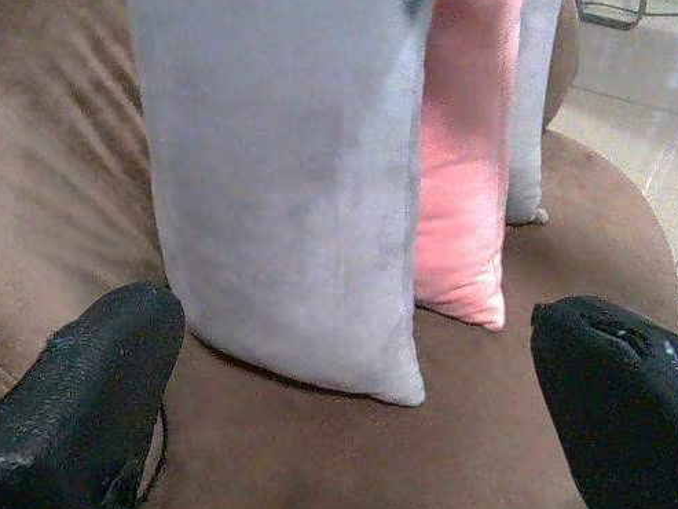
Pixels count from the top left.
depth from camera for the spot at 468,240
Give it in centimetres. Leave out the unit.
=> 49.0
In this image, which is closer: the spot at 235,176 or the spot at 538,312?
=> spot at 538,312
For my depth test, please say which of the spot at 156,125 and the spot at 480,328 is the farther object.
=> spot at 480,328
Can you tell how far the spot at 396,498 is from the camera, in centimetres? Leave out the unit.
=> 46.3
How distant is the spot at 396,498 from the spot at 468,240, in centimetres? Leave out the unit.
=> 22.5
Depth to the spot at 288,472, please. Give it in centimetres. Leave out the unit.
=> 48.0
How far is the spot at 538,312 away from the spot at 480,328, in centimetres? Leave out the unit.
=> 47.6
